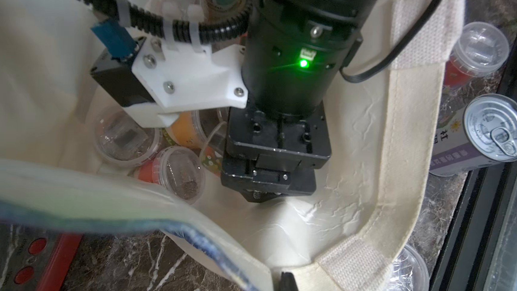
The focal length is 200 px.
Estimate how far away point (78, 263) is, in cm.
27.3
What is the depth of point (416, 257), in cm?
21.1
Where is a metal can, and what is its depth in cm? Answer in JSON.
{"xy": [484, 136], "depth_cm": 22.3}
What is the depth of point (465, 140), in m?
0.223
